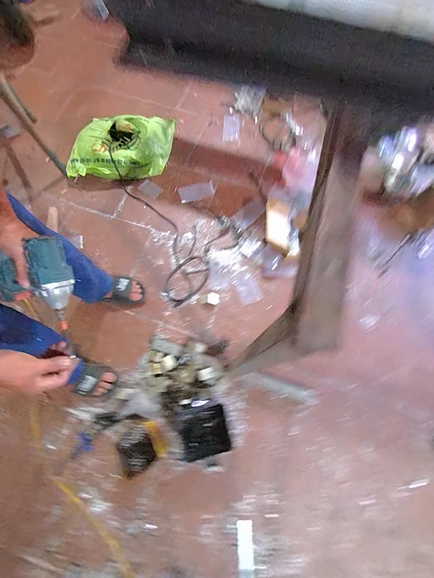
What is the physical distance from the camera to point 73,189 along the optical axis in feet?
4.177

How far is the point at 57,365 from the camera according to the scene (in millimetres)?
485

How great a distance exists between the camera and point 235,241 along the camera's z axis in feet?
3.974

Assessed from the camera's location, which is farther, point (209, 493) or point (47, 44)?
point (47, 44)

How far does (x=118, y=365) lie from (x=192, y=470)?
0.453m

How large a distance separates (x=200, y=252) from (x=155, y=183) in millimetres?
445

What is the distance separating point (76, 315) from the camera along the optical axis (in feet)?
3.539

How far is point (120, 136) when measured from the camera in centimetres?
126.7

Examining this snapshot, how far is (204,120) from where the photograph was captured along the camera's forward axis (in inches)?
58.85

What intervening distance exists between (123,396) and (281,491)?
63.5 cm

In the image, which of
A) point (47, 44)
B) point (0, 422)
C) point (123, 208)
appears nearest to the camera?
point (0, 422)

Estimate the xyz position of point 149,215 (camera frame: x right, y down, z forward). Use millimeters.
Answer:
(-317, -346, 1246)

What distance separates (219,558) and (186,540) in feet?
0.375

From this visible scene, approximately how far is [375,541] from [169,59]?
4.382 feet

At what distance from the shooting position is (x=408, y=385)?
3.298ft

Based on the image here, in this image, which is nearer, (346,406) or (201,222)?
(346,406)

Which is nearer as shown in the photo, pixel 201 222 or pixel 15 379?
pixel 15 379

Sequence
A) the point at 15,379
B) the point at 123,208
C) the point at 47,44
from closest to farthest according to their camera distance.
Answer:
the point at 15,379 → the point at 123,208 → the point at 47,44

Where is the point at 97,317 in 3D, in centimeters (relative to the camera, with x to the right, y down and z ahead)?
(-49.3, 11.9, 109.1)

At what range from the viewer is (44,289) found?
17.55 inches

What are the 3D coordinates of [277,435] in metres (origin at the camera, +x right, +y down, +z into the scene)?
(0.216, 0.530, 0.953)

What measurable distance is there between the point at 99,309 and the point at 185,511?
0.781 meters

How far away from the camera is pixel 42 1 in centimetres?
161.7
